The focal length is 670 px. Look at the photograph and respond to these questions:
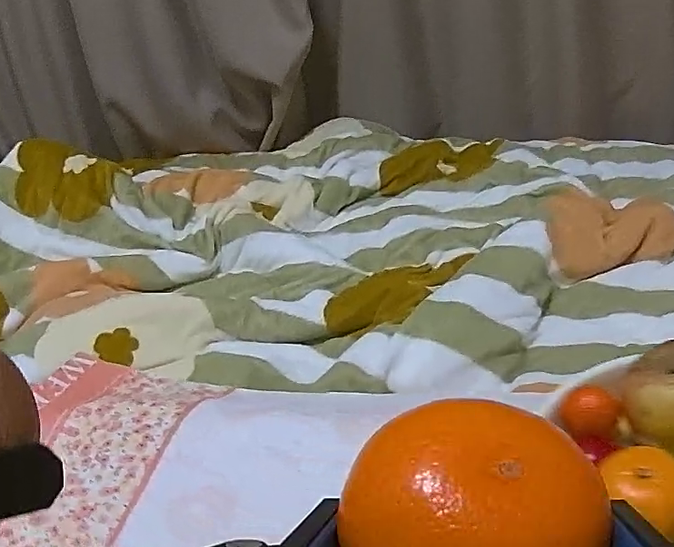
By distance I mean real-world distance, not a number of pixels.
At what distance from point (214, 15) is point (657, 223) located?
0.991 m

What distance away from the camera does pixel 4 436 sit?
16.8 cm

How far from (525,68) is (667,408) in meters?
1.216

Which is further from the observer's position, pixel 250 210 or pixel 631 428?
pixel 250 210

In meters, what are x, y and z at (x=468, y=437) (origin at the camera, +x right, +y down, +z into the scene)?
(0.023, 0.029, 0.118)

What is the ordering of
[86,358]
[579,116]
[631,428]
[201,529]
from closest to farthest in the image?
[631,428] → [201,529] → [86,358] → [579,116]

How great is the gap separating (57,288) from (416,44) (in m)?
0.907

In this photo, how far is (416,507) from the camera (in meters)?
0.111

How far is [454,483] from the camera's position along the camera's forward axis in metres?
0.111

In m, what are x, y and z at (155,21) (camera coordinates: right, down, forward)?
(-0.424, -0.567, 1.421)

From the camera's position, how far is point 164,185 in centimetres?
126.2

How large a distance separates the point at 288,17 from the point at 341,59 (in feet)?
0.583

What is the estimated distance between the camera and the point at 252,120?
5.093 feet

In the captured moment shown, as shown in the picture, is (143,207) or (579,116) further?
(579,116)

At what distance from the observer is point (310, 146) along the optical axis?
142.5cm

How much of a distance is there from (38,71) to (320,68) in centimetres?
75.2

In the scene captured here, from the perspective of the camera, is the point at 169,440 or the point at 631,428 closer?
the point at 631,428

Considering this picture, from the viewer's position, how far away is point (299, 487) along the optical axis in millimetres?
412

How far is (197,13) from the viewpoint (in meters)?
1.383

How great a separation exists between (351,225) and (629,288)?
0.474 m

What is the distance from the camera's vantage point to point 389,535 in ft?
0.366

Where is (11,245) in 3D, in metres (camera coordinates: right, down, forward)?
(-0.634, -0.069, 1.206)

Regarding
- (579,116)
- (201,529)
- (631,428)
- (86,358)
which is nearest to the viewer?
(631,428)
